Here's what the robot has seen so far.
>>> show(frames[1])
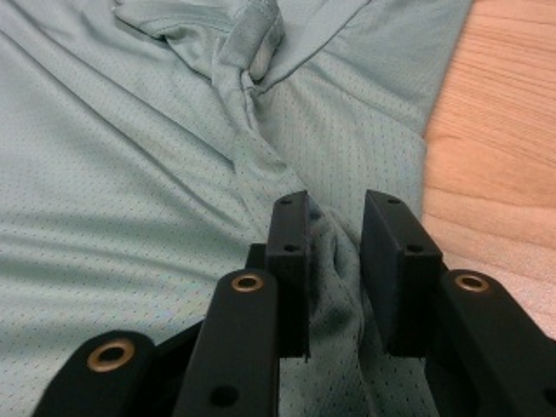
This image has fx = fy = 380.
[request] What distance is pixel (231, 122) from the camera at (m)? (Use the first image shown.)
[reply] 0.140 metres.
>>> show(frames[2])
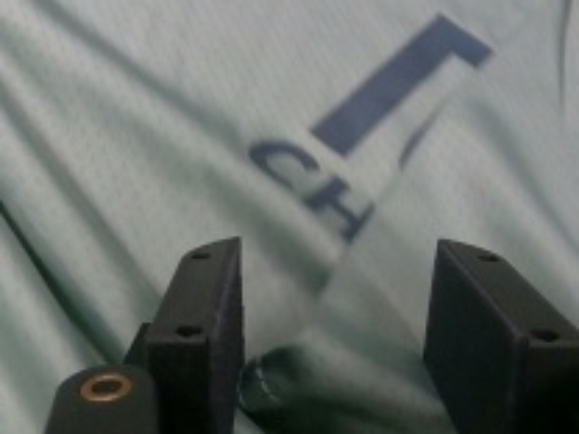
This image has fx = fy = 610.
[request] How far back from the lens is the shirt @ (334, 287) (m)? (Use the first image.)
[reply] 0.092 metres.
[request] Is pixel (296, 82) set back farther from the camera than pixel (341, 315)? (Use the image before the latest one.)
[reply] Yes.
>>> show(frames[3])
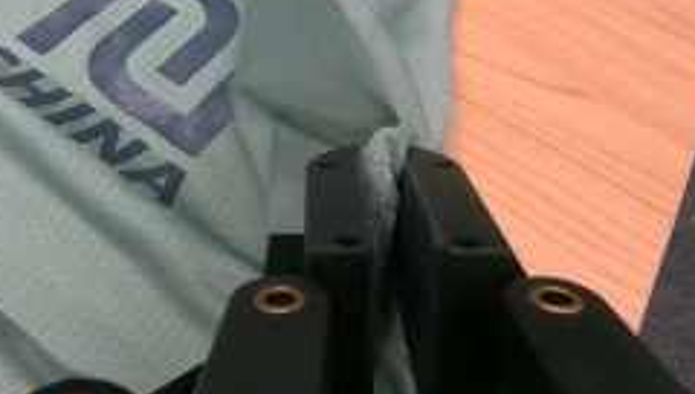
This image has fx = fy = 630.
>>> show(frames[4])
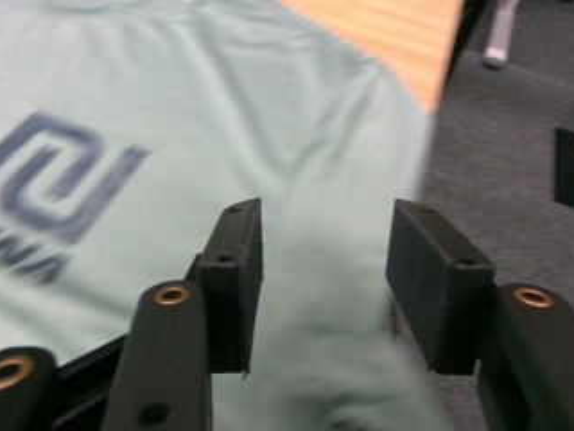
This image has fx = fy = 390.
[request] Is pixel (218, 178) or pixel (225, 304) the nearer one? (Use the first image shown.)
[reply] Pixel (225, 304).
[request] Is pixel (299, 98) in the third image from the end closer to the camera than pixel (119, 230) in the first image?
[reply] No.
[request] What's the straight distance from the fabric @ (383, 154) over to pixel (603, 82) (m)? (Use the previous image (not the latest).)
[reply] 0.147 metres.
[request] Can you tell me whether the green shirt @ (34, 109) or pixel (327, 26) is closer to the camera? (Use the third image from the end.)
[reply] The green shirt @ (34, 109).
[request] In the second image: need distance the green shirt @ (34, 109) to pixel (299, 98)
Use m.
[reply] 0.060 metres.
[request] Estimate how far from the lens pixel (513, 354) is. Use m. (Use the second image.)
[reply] 0.070 metres.
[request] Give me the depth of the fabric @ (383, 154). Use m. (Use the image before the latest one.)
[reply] 0.114 metres.
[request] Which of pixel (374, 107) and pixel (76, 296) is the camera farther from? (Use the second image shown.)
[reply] Pixel (374, 107).
